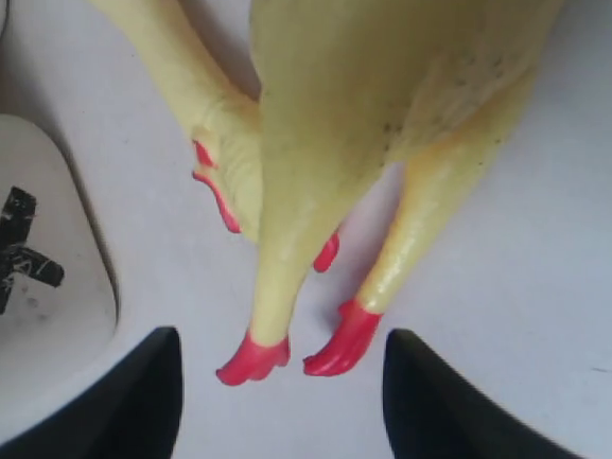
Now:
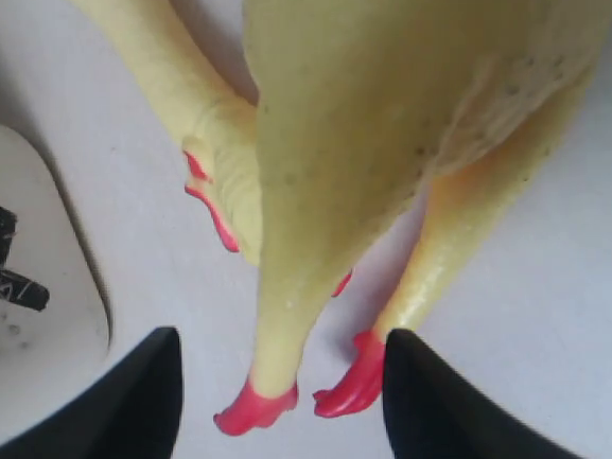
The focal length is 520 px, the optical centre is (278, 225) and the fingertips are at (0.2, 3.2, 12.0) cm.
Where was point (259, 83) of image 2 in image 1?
[262, 76]
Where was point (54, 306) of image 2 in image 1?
[68, 285]
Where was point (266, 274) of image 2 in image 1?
[264, 237]
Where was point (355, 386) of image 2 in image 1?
[339, 349]
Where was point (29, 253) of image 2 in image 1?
[47, 235]
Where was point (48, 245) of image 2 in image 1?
[64, 228]
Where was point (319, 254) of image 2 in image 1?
[309, 215]
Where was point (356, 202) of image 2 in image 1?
[338, 170]
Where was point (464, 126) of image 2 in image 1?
[422, 110]
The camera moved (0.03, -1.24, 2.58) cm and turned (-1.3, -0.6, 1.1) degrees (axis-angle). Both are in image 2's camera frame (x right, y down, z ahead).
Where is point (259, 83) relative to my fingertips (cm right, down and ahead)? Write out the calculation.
Same point in image 1: (262, 76)
Lens distortion: small
Without the rotation = (262, 76) rotated by (1.3, 0.6, -1.1) degrees = (264, 63)
Disparity in y = 63 - 83 = -20 px
Pixels from centre = 63 - 225 = -162 px
Depth = (focal length * move down - pixels from centre * move ahead) / disparity = (520 * (-1.24) - (-162) * 2.58) / (-20) = (-644.8 - (-417.96)) / (-20) = -226.84 / (-20) = 11.3 cm
Right of the camera = (x - centre x) * depth / focal length = (259 - 278) * 11.3 / 520 = -0.4 cm
Down from the camera = (y - centre y) * depth / focal length = (83 - 225) * 11.3 / 520 = -3.1 cm
Offset = (right, down, depth) - fingertips = (-0.4, -3.1, 11.3) - (0.2, 3.2, 12.0) = (-0.6, -6.3, -0.7) cm
If I closed now, would that point be between the fingertips? no
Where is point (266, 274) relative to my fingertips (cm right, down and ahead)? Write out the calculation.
Same point in image 1: (264, 237)
Lens distortion: small
Without the rotation = (264, 237) rotated by (1.3, 0.6, -1.1) degrees = (270, 225)
Disparity in y = 225 - 274 = -49 px
Pixels from centre = 225 - 225 = 0 px
Depth = (focal length * move down - pixels from centre * move ahead) / disparity = (520 * (-1.24) - 0 * 2.58) / (-49) = (-644.8 - 0) / (-49) = -644.8 / (-49) = 13.2 cm
Right of the camera = (x - centre x) * depth / focal length = (266 - 278) * 13.2 / 520 = -0.3 cm
Down from the camera = (y - centre y) * depth / focal length = (274 - 225) * 13.2 / 520 = 1.2 cm
Offset = (right, down, depth) - fingertips = (-0.3, 1.2, 13.2) - (0.2, 3.2, 12.0) = (-0.5, -2.0, 1.2) cm
If I closed now, would that point be between the fingertips? no
